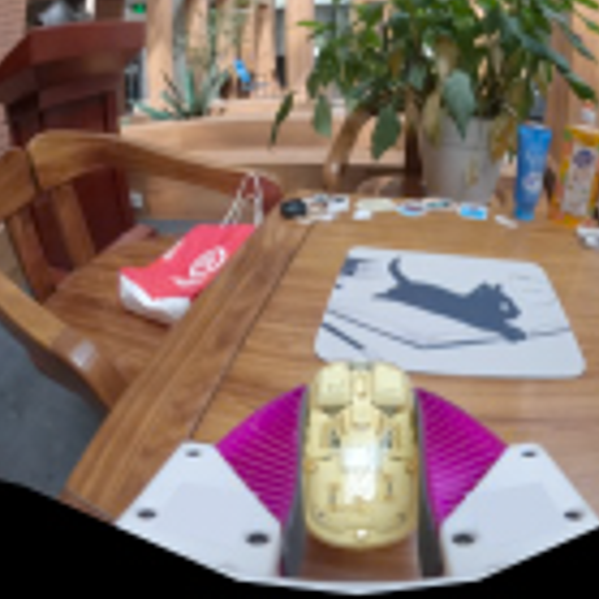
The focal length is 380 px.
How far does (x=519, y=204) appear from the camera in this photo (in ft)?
1.75

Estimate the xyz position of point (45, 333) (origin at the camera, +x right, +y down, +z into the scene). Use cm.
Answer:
(-31.7, 5.3, 38.1)

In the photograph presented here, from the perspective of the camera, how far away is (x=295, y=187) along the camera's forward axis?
5.578 ft

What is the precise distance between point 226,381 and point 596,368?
0.34m

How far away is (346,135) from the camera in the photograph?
41.10 inches

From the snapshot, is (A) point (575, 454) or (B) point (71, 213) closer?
(A) point (575, 454)

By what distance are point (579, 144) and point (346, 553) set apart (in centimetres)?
61.8

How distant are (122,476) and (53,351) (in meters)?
0.22

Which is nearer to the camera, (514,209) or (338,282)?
(338,282)

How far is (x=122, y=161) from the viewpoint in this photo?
2.887 ft

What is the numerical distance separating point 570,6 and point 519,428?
104.5 centimetres

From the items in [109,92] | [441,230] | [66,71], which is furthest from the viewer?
[109,92]

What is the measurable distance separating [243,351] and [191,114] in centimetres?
288.1

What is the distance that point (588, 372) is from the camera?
0.886ft

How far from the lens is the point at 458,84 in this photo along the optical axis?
0.68 metres

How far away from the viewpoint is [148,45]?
4.20 meters

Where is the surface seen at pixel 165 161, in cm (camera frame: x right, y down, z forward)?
(-34.3, -32.7, 85.2)

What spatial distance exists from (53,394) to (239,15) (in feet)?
21.66

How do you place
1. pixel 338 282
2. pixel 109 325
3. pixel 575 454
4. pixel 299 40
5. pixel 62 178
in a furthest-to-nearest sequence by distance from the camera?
pixel 299 40
pixel 62 178
pixel 109 325
pixel 338 282
pixel 575 454

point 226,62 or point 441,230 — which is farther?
point 226,62

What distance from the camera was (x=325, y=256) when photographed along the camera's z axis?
48.2 centimetres

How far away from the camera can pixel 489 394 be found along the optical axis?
0.28 metres

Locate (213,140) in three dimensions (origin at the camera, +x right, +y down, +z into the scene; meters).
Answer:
(-0.560, -0.956, 2.140)
